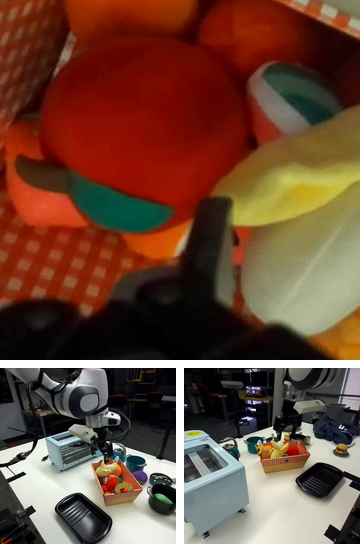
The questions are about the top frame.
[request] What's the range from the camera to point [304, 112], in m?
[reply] 0.276 m from the camera.
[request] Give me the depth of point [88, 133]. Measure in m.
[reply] Around 0.260 m.
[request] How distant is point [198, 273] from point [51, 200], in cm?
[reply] Roughly 21.2 cm in a straight line.
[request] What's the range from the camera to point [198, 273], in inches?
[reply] Estimated at 5.0 in.
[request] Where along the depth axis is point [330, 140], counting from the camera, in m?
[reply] Its depth is about 0.237 m.
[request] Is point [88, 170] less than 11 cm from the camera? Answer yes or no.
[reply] No.
